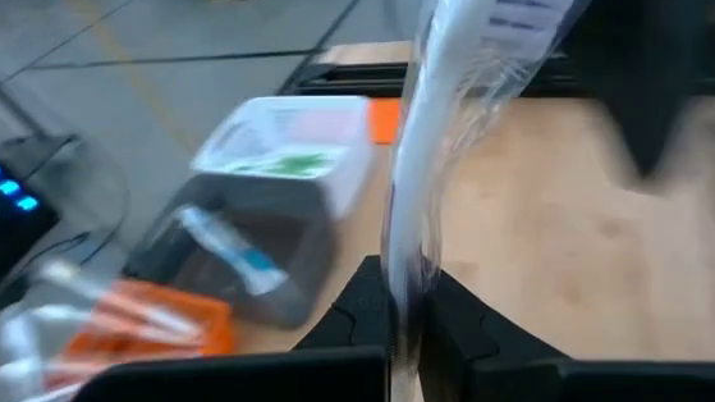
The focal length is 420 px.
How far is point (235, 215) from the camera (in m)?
0.544
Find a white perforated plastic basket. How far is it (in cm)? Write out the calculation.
Pixel: (289, 137)
Opposite edges: (229, 117), (370, 164)
Size in pixels = √((370 - 229)² + (164 - 117)²) = 149 px
Real size ≈ 20.7 cm
Depth = focal length · real size / size in pixels = 420 · 20.7 / 149 = 58.3 cm
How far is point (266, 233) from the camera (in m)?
0.518
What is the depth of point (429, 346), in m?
0.080
